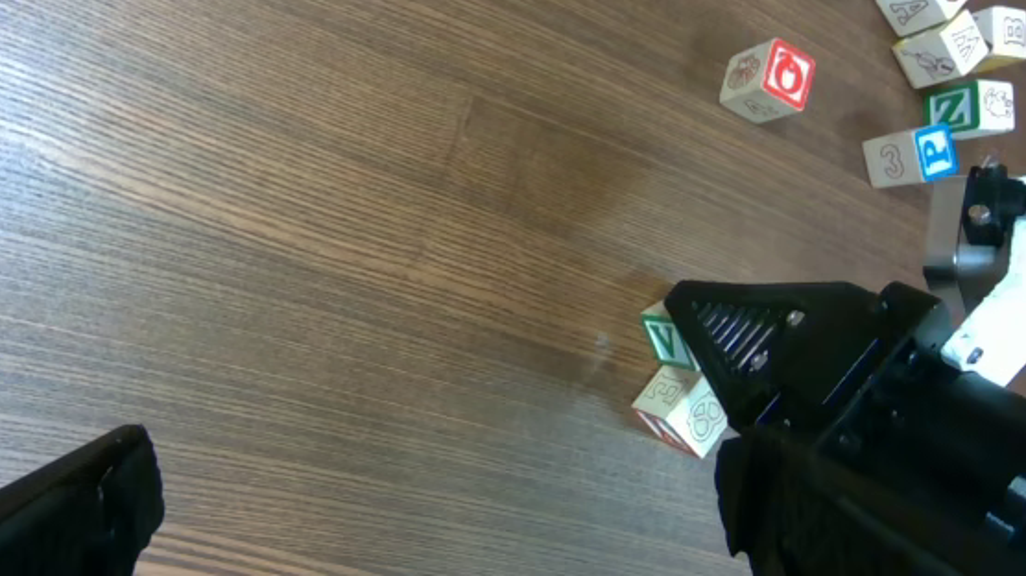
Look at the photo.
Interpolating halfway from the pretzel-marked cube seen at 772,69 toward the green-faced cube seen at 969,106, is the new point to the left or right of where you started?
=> Right.
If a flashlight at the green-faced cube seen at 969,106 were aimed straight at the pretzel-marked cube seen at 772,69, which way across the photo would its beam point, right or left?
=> Left.
